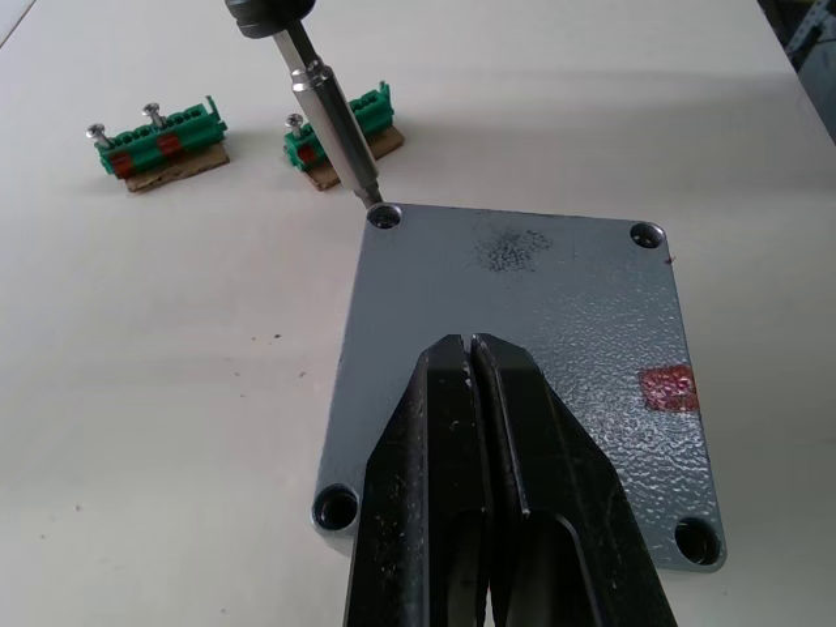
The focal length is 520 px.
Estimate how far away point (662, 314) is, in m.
0.111
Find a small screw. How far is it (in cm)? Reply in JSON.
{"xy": [294, 124], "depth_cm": 19.0}
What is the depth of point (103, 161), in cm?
19.8
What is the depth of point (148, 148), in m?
0.200
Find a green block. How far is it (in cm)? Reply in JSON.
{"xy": [146, 146], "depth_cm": 20.0}
